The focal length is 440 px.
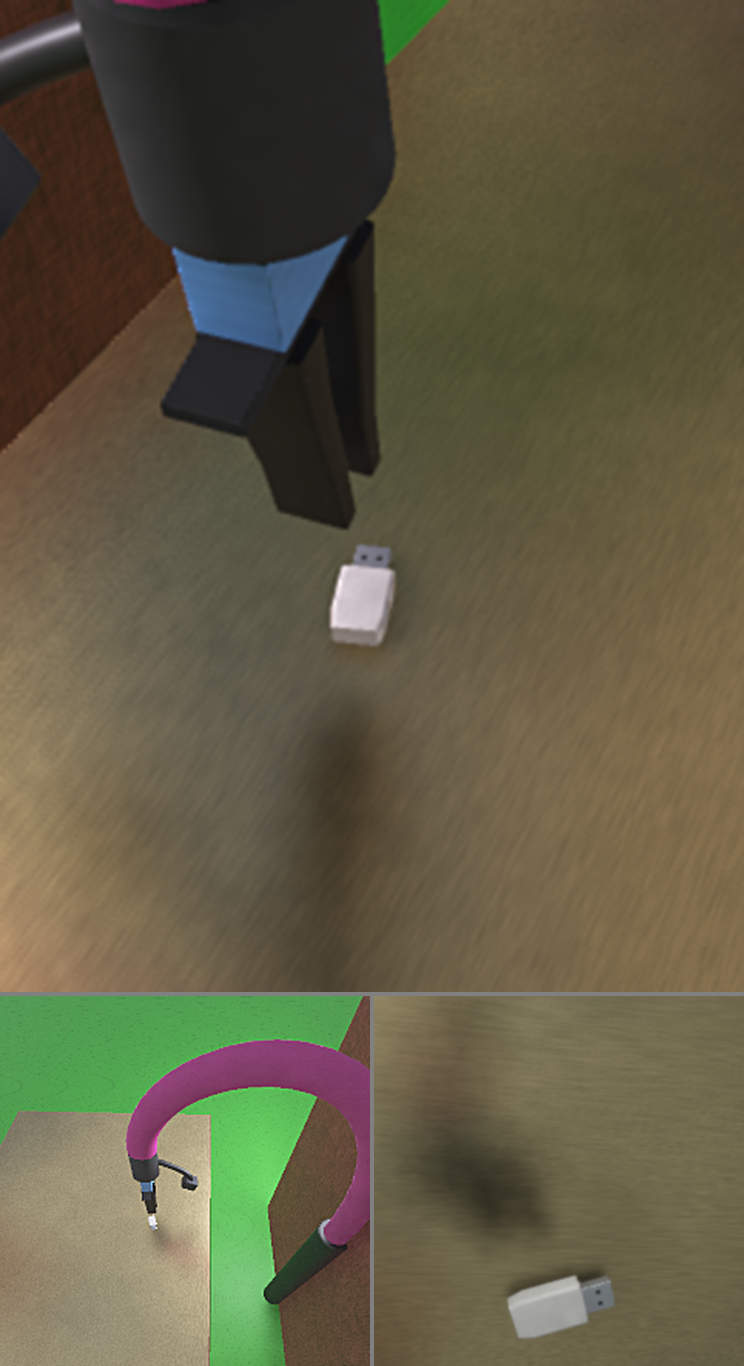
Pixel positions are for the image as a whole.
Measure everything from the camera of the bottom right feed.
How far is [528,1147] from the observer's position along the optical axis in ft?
0.49

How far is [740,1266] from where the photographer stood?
7.19 inches

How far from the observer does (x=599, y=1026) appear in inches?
5.64

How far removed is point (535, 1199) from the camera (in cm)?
15.7

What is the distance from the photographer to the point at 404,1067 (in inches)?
5.39

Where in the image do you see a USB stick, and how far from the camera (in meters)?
[559, 1305], 0.162 meters
